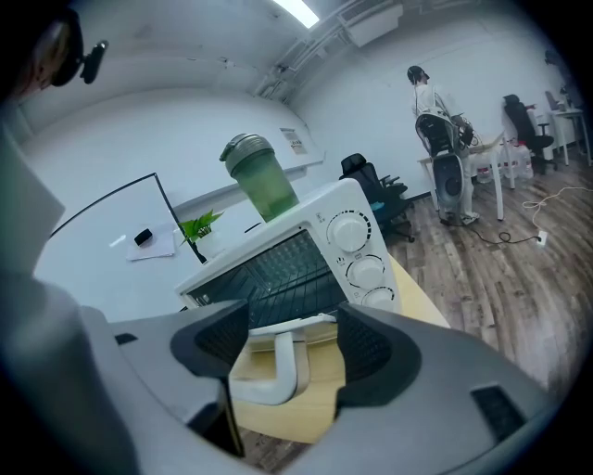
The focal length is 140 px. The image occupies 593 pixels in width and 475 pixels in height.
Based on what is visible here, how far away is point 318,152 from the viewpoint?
279.5 cm

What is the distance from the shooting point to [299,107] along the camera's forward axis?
2.499 meters

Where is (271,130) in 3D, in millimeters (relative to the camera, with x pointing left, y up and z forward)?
(393, 1631, 1932)

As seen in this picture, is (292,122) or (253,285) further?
(292,122)

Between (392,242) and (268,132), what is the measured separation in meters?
2.387

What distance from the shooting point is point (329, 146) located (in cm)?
266.5

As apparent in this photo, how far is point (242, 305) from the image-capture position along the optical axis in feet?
0.274

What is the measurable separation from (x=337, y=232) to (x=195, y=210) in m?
1.377

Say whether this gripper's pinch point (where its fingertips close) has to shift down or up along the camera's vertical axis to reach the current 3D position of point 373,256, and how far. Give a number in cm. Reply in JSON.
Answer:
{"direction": "up", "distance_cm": 2.1}

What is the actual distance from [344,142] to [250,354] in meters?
3.229

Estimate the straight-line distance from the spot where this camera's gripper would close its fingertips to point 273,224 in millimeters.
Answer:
93

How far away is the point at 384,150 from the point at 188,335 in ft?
10.076

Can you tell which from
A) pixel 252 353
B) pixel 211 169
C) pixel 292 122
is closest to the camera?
pixel 252 353

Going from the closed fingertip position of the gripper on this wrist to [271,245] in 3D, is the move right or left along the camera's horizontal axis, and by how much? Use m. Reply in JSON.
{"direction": "left", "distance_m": 0.028}

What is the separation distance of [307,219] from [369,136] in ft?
9.748

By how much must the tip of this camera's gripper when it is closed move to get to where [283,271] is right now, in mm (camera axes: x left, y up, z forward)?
(42, -90, 387)

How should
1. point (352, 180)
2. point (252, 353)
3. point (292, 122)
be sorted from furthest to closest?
point (292, 122) > point (252, 353) > point (352, 180)

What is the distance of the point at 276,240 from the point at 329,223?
0.236 feet

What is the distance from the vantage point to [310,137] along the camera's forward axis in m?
2.777

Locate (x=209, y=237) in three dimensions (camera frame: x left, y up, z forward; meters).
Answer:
(0.166, -0.010, 0.242)

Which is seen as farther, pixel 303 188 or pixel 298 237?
pixel 303 188

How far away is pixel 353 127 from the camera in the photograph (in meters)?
2.201

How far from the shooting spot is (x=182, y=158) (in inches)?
37.88

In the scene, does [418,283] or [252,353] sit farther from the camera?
[418,283]

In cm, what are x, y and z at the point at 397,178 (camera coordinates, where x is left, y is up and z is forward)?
(-154.7, 82.2, 179.7)

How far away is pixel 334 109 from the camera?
2.196 m

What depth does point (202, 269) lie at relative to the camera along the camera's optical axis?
21.4 cm
